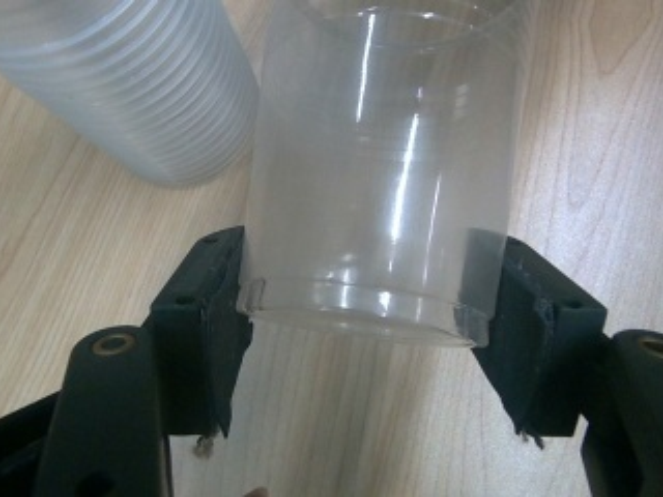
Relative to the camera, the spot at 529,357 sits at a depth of 0.079 m.
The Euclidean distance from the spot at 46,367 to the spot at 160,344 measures 0.146 m.
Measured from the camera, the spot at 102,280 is 0.188 m away.
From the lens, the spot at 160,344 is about 0.073 m away.
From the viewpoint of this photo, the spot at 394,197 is 0.079 m away.
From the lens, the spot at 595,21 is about 0.190 m away.
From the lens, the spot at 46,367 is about 0.182 m away.
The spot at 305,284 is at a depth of 0.079 m.
